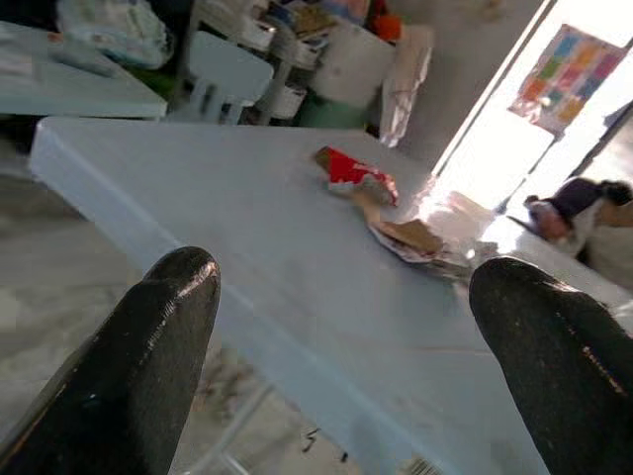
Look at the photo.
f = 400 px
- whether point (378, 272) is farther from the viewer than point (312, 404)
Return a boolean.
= True
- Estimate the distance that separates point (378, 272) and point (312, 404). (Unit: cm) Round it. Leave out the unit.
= 16
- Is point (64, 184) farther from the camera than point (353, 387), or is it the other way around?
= point (64, 184)
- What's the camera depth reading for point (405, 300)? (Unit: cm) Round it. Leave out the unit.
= 35
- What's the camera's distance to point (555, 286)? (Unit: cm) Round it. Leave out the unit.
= 8
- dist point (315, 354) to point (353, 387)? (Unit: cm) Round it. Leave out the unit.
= 3
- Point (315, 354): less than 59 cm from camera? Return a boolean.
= True
